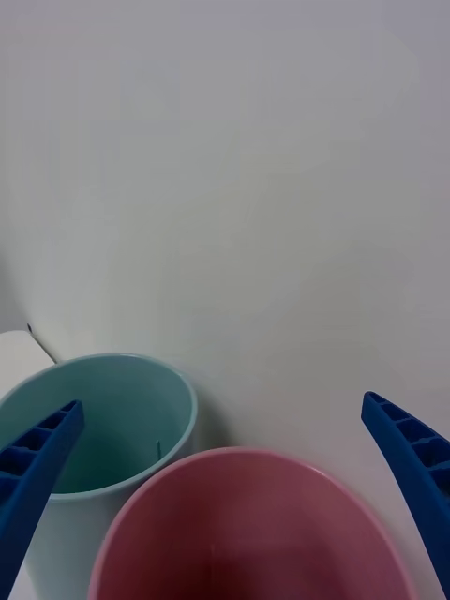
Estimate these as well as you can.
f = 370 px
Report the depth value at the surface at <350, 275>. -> 21.1 cm
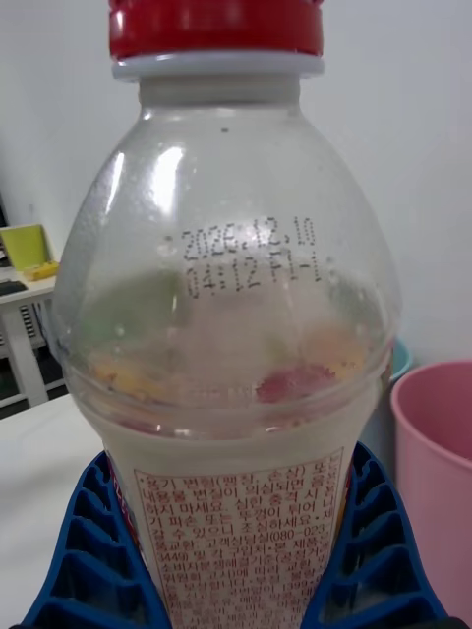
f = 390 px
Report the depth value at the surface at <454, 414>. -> 36.8 cm
